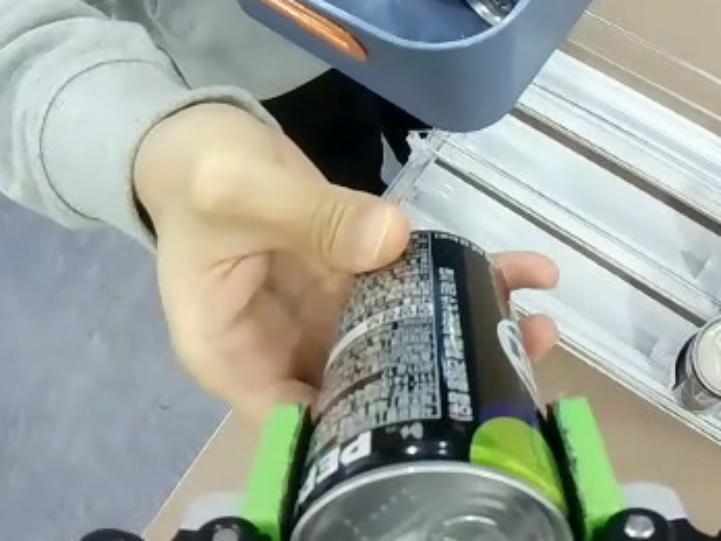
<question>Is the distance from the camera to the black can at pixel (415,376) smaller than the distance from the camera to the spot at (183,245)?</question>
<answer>Yes.</answer>
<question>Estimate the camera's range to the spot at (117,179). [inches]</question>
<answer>10.1 inches.</answer>
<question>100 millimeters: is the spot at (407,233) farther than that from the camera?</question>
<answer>Yes.</answer>
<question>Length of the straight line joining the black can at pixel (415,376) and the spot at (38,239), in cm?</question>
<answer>188.8 centimeters.</answer>
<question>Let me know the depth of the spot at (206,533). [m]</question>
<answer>0.108 meters.</answer>
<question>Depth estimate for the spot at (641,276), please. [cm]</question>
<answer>54.5 centimeters.</answer>
